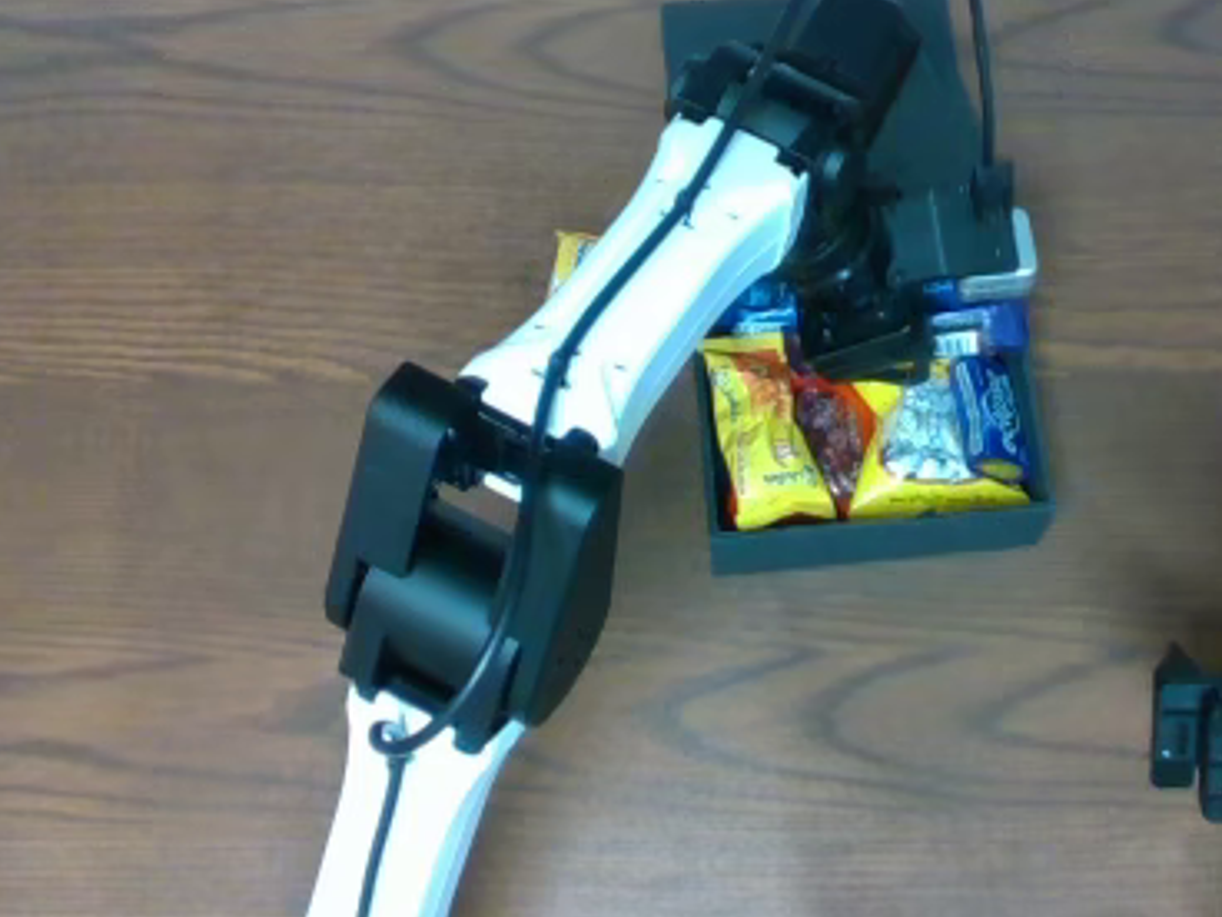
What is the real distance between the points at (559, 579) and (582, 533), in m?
0.022
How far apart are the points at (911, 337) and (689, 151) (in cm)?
20.4
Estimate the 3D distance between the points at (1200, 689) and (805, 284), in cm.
28.1
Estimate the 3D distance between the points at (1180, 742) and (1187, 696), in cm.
2.6
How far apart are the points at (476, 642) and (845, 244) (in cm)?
30.4
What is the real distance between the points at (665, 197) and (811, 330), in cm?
21.7
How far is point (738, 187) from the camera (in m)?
0.620
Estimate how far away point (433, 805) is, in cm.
60.1
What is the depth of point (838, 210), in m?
0.695
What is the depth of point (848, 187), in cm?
69.2
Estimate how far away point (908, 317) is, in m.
0.793
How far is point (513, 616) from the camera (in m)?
0.543
